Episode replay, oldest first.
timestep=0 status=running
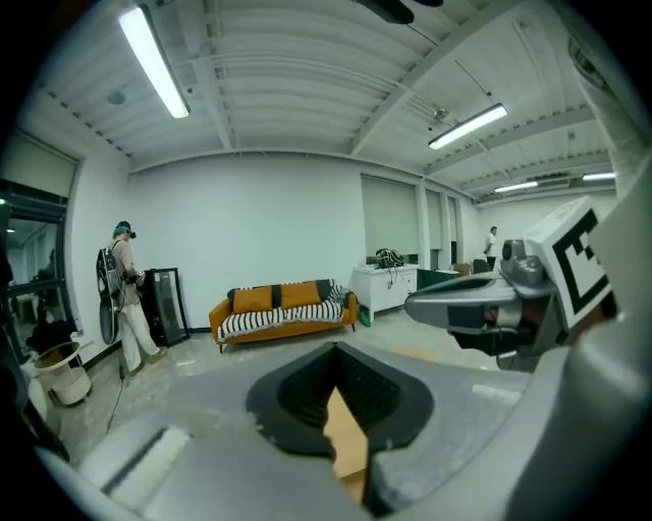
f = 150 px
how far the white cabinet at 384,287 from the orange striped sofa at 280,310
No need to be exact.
1.5 m
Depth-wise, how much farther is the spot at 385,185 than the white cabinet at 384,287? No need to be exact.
0.6 m
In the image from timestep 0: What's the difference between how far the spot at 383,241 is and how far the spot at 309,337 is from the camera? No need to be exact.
1.0 m
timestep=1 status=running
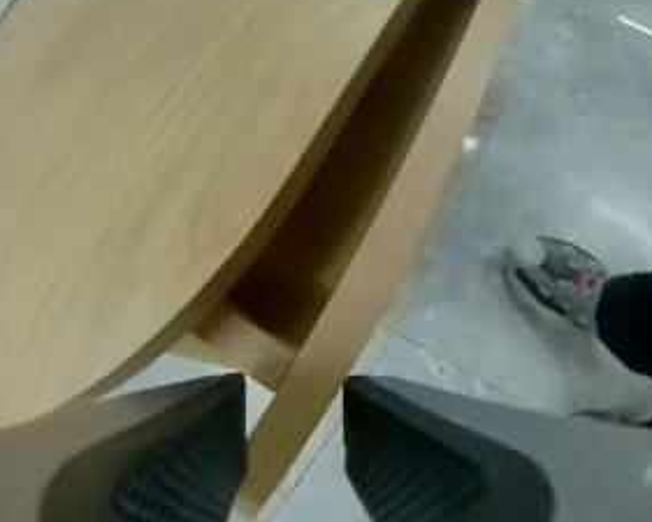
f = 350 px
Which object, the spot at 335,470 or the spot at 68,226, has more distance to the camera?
the spot at 335,470
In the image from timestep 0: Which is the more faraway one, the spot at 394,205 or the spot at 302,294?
the spot at 394,205
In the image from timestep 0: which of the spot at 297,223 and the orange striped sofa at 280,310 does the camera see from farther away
the spot at 297,223
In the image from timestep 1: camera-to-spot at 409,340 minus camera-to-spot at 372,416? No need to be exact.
0.4 m
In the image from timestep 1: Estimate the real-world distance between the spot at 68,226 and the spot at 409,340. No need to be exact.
0.5 m
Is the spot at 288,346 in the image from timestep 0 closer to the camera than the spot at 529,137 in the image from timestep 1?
no
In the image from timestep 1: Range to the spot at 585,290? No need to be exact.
0.4 m
